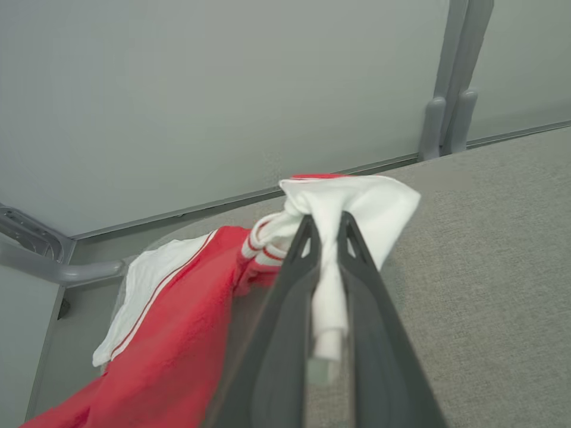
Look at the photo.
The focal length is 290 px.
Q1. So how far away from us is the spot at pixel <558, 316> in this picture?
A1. Roughly 212 mm.

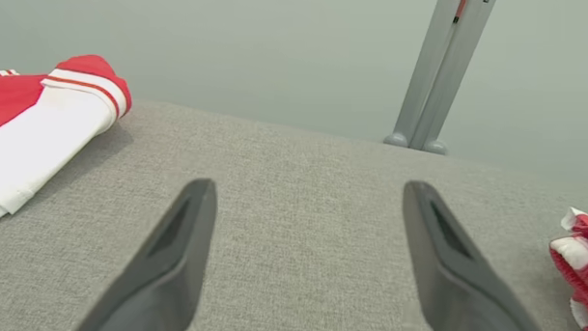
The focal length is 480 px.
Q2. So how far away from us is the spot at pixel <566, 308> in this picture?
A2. Roughly 294 mm.

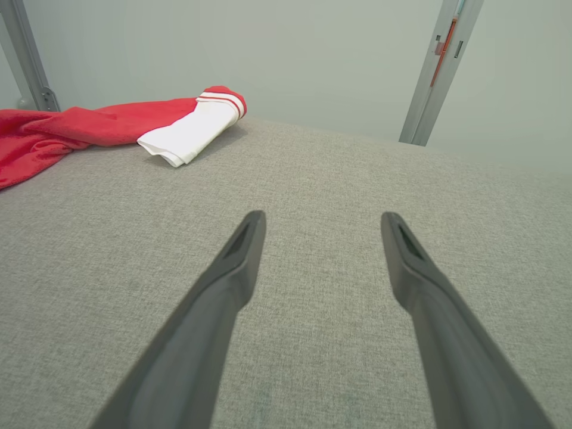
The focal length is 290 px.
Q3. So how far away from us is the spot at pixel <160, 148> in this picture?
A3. Roughly 310 mm.

